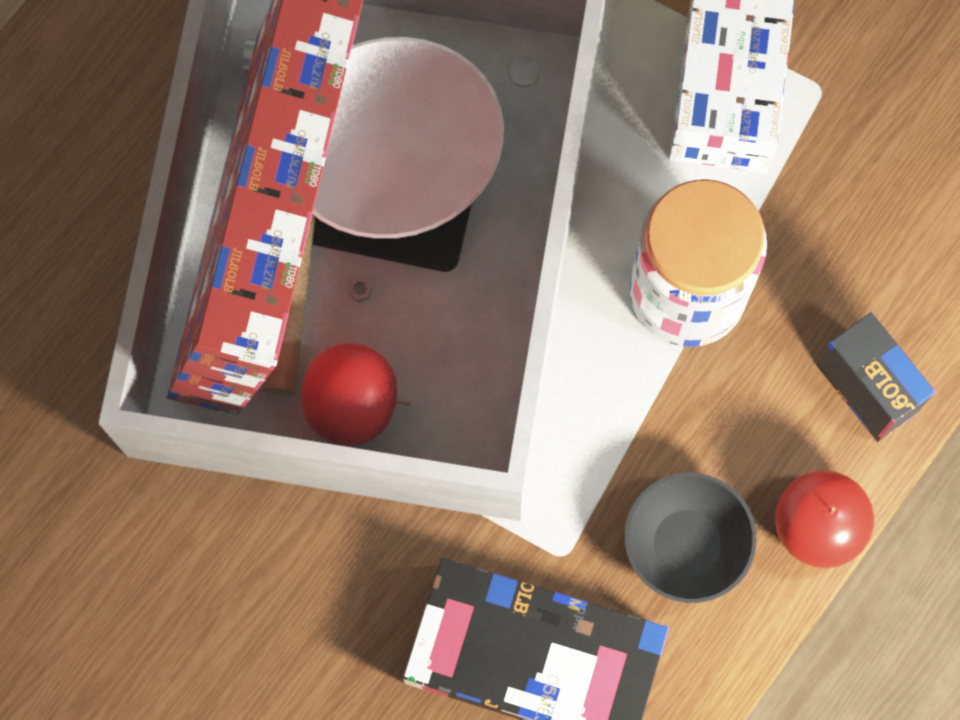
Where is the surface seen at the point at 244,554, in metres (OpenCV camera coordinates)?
(-0.175, 0.145, 1.593)

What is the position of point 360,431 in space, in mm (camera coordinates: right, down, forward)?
(-87, 52, 1554)

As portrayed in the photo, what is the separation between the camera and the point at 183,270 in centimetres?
164.3

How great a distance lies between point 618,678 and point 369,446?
257 mm

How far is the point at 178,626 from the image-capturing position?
158.1cm

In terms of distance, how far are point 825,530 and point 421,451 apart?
306 mm

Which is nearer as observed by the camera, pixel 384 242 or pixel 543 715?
pixel 543 715

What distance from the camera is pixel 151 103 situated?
1.679m

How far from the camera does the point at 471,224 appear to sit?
1650 millimetres

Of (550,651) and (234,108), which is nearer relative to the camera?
(550,651)

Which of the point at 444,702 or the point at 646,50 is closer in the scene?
the point at 444,702

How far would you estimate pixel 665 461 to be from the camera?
1607mm

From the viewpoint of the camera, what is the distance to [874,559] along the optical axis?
2481mm

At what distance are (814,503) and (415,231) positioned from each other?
351 mm

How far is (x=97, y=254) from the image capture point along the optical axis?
165.0 cm

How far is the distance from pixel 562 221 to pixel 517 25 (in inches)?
9.03

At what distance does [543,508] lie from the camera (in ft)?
5.247
